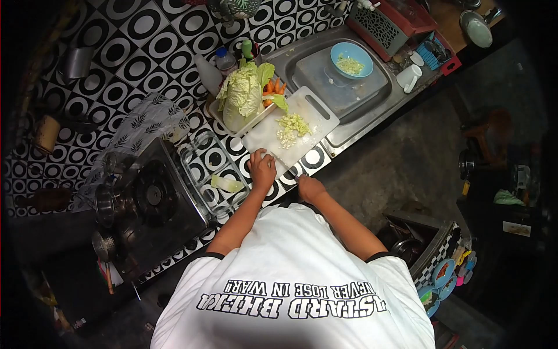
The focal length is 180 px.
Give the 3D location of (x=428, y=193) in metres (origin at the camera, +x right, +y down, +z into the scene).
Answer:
(1.591, 0.198, 1.418)

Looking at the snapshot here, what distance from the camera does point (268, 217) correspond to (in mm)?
449

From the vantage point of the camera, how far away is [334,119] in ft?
2.01

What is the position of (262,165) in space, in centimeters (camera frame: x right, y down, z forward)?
(-5.3, -2.9, 55.4)

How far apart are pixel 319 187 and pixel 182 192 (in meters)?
0.44

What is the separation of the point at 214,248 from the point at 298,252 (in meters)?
0.20

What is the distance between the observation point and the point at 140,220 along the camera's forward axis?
52.2 centimetres

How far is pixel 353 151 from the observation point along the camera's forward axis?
1443mm

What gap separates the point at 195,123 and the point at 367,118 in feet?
2.26

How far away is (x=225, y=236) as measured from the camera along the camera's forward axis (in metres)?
0.39

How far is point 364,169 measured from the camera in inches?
55.50

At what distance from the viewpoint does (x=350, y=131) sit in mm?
625

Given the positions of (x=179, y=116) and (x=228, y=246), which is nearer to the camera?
(x=228, y=246)

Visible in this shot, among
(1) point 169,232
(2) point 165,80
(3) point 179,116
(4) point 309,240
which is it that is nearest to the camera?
(4) point 309,240

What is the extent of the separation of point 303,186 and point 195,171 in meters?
0.41

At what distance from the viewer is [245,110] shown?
0.47 meters

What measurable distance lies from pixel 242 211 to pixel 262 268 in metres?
0.23

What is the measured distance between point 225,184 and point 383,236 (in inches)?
52.18

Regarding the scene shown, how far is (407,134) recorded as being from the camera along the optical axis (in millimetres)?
1446

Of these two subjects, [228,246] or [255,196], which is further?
[255,196]

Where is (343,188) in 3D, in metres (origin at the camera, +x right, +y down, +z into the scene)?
(0.533, 0.115, 1.442)

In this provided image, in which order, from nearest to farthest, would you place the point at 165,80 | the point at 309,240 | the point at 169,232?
1. the point at 309,240
2. the point at 165,80
3. the point at 169,232

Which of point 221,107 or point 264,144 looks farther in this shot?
point 264,144
